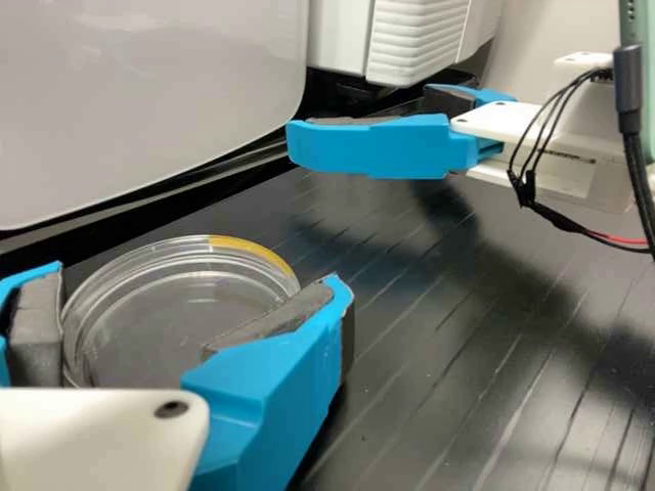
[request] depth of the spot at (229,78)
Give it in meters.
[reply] ~0.330 m
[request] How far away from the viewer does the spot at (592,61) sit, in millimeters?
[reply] ~227 mm
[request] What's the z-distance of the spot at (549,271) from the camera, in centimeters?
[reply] ~27.2 cm
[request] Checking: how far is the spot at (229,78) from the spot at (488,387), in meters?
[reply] ~0.262 m
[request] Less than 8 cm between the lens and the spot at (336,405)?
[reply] no
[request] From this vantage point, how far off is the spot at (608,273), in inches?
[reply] ~10.8 in
